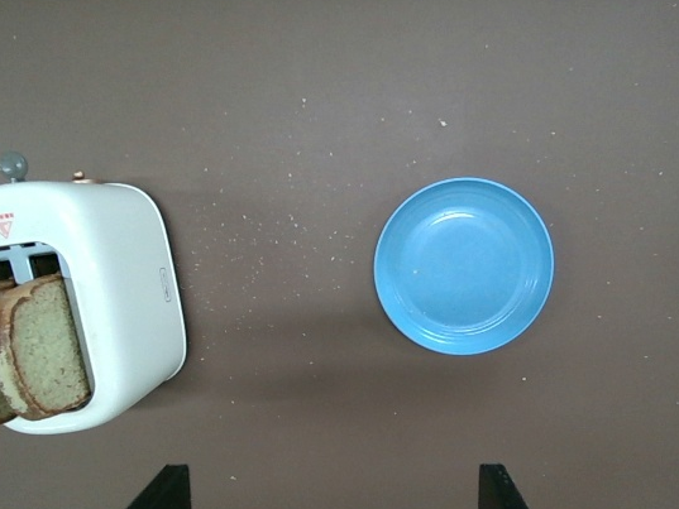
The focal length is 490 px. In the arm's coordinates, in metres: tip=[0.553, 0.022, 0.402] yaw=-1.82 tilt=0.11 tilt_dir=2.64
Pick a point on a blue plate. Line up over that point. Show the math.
Blue plate: pixel (464, 265)
Going straight down, the gripper lands at: (367, 275)
Offset right in the image ~ 0.111 m
Offset up in the image ~ 0.010 m
Image right, in the arm's axes = (cos(yaw), sin(yaw)) = (cos(-1.82), sin(-1.82)) = (-0.247, -0.969)
Image up, in the arm's axes = (-sin(yaw), cos(yaw)) = (0.969, -0.247)
Move = offset right * image right + offset up * image up = 0.111 * (-0.247, -0.969) + 0.010 * (0.969, -0.247) = (-0.018, -0.110) m
Target = tip + move = (0.553, 0.022) + (-0.018, -0.110) = (0.535, -0.088) m
Distance to move = sqrt((-0.018)**2 + (-0.110)**2) = 0.111 m
Lined up before moving (within 0.02 m)? 0.111 >= 0.02, so no
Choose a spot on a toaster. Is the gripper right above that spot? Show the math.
Toaster: pixel (110, 284)
Going straight down, the gripper lands at: (367, 275)
Offset right in the image ~ -0.220 m
Offset up in the image ~ 0.019 m
Image right, in the arm's axes = (cos(yaw), sin(yaw)) = (cos(-1.82), sin(-1.82)) = (-0.247, -0.969)
Image up, in the arm's axes = (-sin(yaw), cos(yaw)) = (0.969, -0.247)
Move = offset right * image right + offset up * image up = -0.220 * (-0.247, -0.969) + 0.019 * (0.969, -0.247) = (0.073, 0.208) m
Target = tip + move = (0.553, 0.022) + (0.073, 0.208) = (0.626, 0.230) m
Distance to move = sqrt(0.073**2 + 0.208**2) = 0.220 m
Lined up (within 0.02 m)? 0.220 >= 0.02, so no
